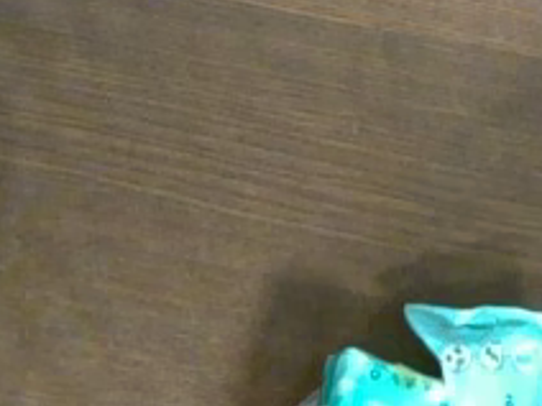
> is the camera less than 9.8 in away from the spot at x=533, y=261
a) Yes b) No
b
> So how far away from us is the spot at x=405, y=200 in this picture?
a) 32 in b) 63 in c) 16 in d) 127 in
c
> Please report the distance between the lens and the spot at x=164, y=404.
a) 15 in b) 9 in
a
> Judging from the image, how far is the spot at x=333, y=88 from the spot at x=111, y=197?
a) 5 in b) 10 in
a
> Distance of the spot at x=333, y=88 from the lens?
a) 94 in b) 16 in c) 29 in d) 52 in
b
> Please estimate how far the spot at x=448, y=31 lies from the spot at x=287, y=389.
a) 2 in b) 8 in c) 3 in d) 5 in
b
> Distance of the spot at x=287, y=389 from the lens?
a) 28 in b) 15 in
b
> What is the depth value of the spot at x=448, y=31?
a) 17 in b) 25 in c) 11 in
a
